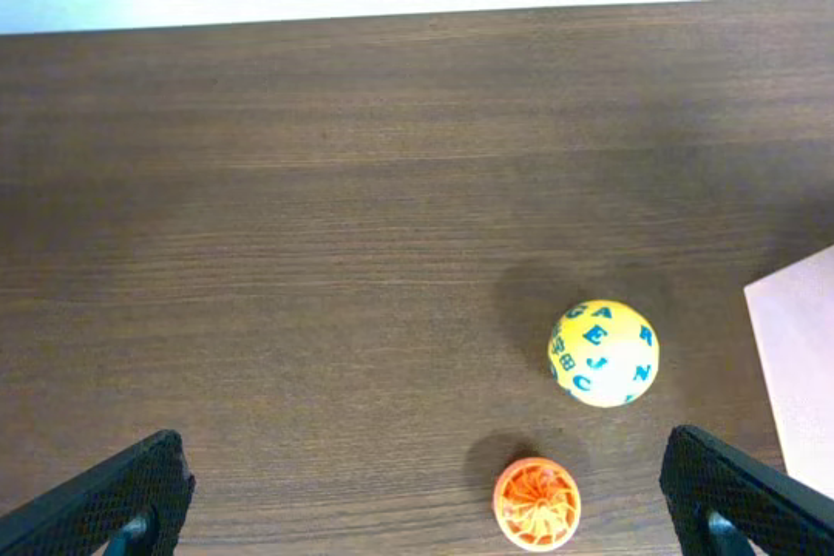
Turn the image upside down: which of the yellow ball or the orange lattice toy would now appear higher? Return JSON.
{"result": "the orange lattice toy"}

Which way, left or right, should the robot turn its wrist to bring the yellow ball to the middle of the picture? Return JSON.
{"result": "right"}

